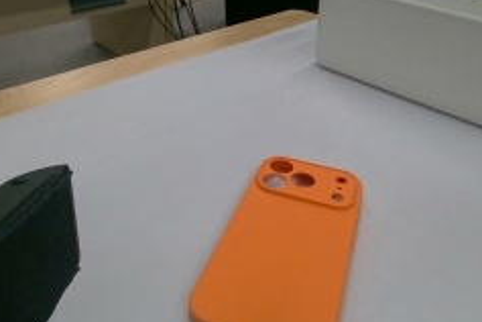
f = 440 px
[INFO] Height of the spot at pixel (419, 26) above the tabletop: 0.077 metres
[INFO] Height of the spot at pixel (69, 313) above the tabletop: 0.000 metres
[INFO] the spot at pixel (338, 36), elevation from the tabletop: 0.045 metres
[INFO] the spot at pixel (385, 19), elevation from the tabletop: 0.075 metres
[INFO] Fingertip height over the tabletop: 0.128 metres
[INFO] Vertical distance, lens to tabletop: 0.197 metres
